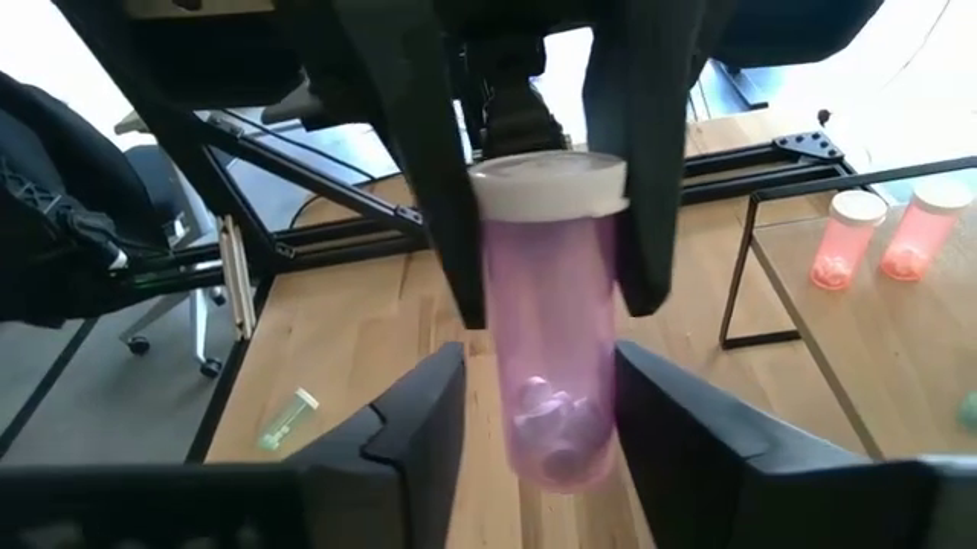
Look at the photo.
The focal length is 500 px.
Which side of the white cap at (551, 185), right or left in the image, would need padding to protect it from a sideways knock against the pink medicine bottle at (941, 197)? Right.
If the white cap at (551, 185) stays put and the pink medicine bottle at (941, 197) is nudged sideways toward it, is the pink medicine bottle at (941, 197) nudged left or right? Left.
